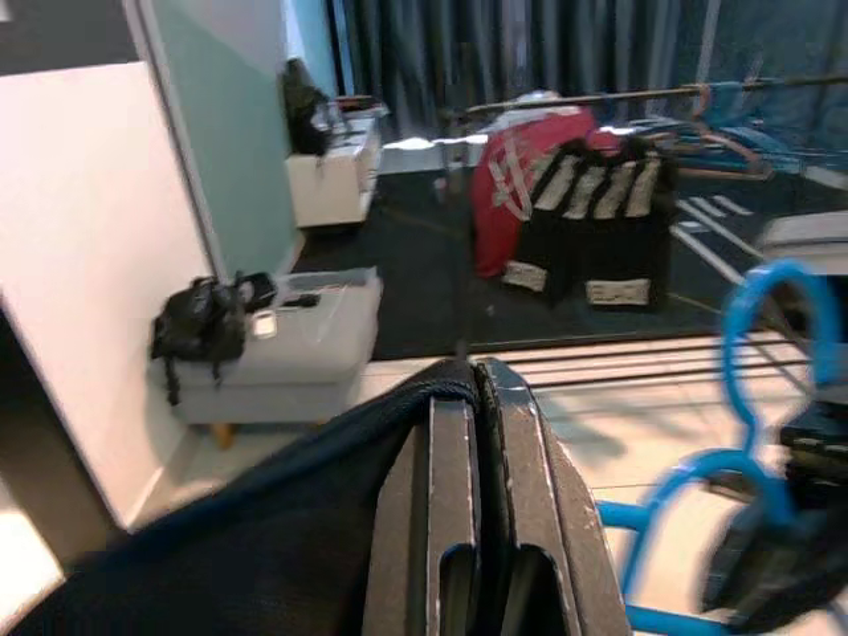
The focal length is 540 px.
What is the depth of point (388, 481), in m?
0.08
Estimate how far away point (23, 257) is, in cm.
88.1
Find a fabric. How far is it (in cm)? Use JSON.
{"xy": [266, 555], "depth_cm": 9.1}
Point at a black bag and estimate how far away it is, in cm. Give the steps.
Location: (204, 308)
Opposite edges: (151, 347), (246, 332)
Apparent size = sqrt((246 - 151)^2 + (347 - 332)^2) = 96 px
Real size ≈ 19.4 cm
Distance = focal length * real size / apparent size = 540 * 19.4 / 96 = 109.1 cm
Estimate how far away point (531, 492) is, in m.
0.07
